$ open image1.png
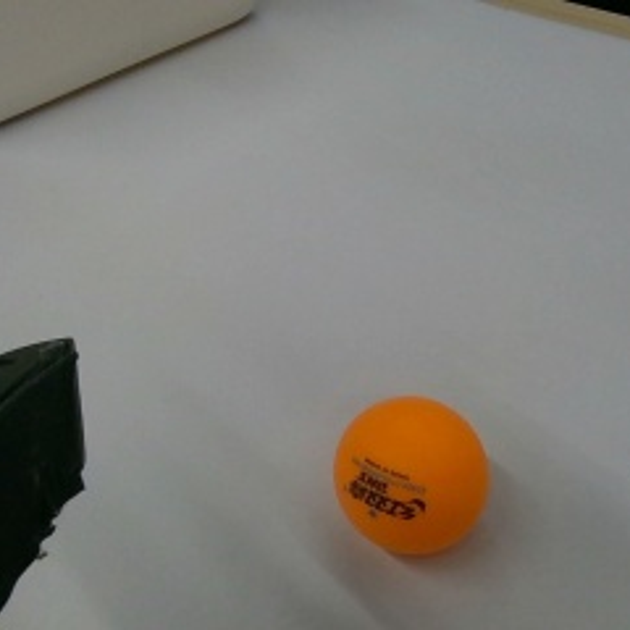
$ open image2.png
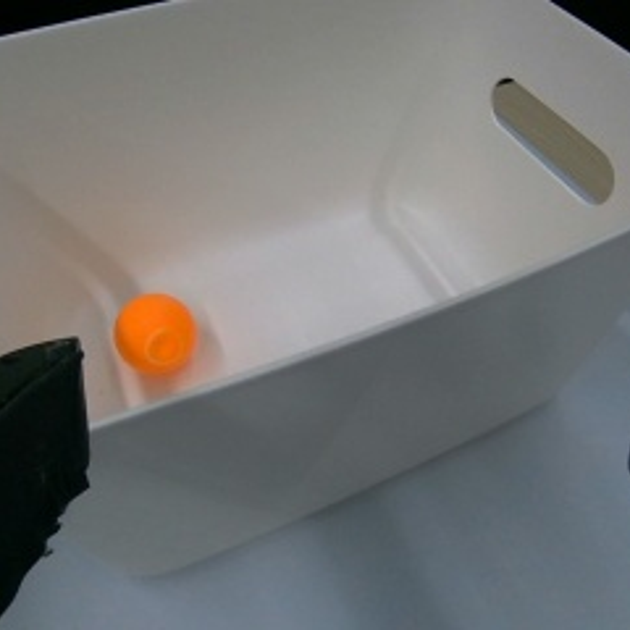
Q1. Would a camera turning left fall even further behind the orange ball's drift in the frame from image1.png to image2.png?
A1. No.

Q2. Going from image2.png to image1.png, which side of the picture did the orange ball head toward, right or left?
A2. Right.

